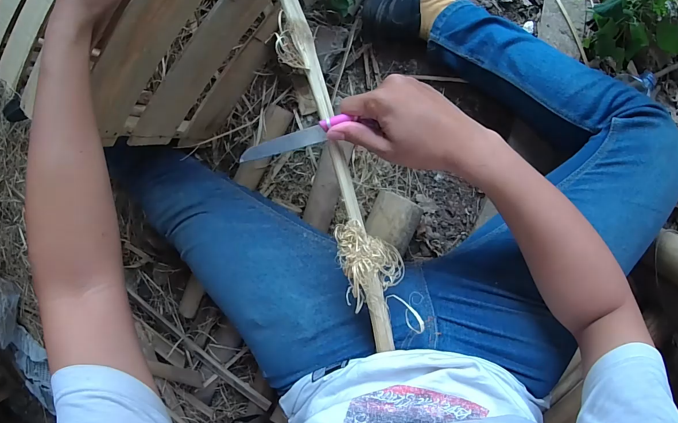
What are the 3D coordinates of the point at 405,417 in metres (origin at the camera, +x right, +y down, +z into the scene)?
(0.066, 0.183, 0.277)

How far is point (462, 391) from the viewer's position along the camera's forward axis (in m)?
0.29

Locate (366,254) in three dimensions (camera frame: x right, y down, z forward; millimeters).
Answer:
(26, 40, 327)

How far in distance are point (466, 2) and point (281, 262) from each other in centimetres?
47.3

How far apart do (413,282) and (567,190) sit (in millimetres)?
218

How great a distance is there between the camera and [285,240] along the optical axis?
0.45 m

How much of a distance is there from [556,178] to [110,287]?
475mm

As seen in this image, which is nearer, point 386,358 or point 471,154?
point 471,154

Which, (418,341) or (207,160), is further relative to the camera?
(207,160)

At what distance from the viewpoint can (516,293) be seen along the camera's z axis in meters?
0.35

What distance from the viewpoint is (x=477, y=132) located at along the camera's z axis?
0.943 ft

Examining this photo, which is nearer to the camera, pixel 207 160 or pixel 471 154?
pixel 471 154

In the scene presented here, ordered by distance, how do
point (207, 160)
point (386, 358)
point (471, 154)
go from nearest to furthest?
point (471, 154) < point (386, 358) < point (207, 160)

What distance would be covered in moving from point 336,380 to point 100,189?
0.956ft

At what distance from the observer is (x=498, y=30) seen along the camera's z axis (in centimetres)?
41.9

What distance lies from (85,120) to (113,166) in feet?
1.64

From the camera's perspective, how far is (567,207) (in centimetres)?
27.6

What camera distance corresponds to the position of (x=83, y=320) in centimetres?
19.5

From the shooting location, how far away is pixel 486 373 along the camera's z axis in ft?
0.95

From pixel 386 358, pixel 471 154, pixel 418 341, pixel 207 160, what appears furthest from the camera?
pixel 207 160

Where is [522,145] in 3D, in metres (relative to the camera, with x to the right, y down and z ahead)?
(0.292, -0.110, 0.499)

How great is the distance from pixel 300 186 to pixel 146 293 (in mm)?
448

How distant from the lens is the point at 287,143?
13.18 inches
